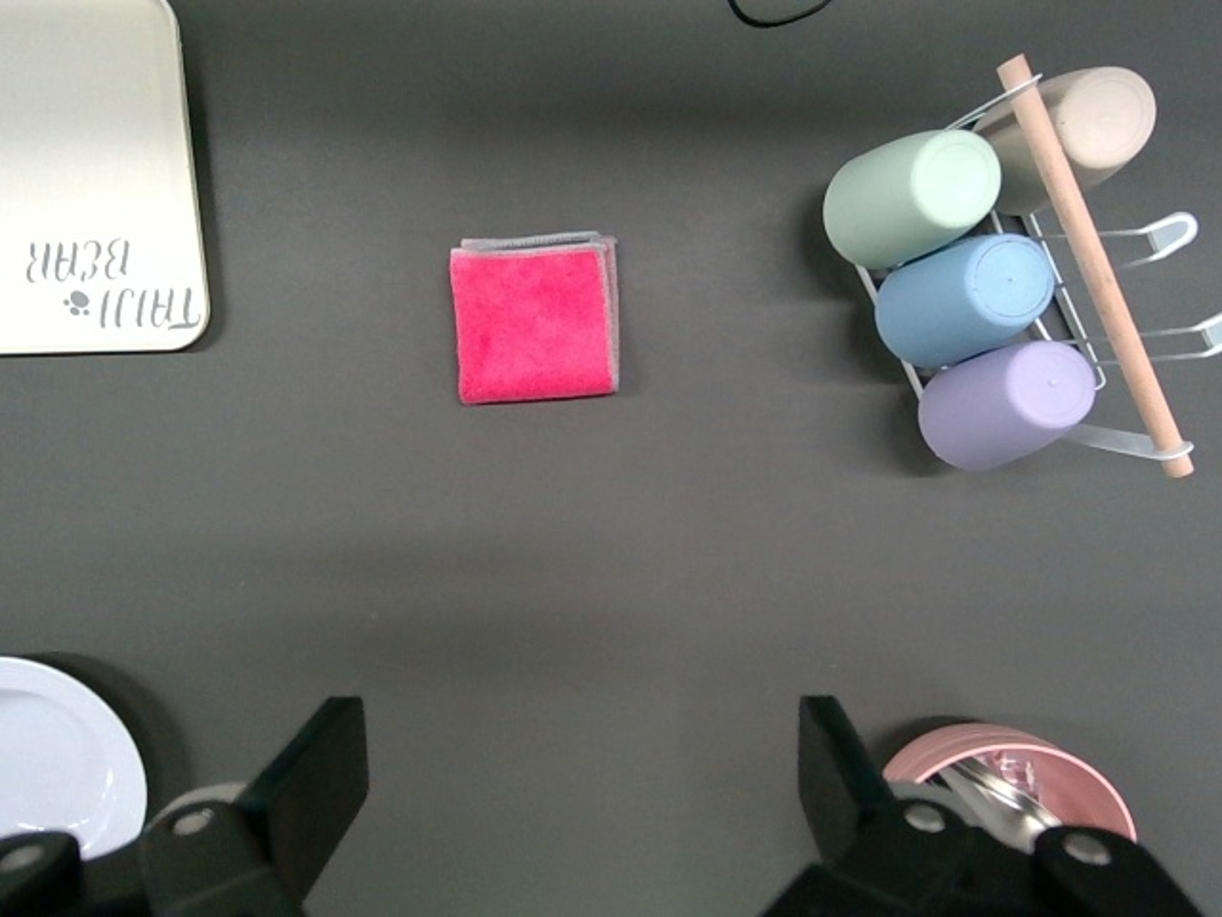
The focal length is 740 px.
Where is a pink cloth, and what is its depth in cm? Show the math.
Location: (537, 300)
Edge pixels: (458, 323), (616, 312)
Apparent size = sqrt((616 - 458)^2 + (323 - 312)^2) = 158 px
True size: about 11.8 cm
Depth = focal length * true size / apparent size = 740 * 11.8 / 158 = 55.3 cm
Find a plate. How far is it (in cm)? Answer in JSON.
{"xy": [69, 759], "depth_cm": 62.5}
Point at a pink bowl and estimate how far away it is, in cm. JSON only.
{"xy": [1075, 791], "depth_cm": 56.2}
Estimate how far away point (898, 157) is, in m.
0.42
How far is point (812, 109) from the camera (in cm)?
54.0
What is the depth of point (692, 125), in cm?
54.3
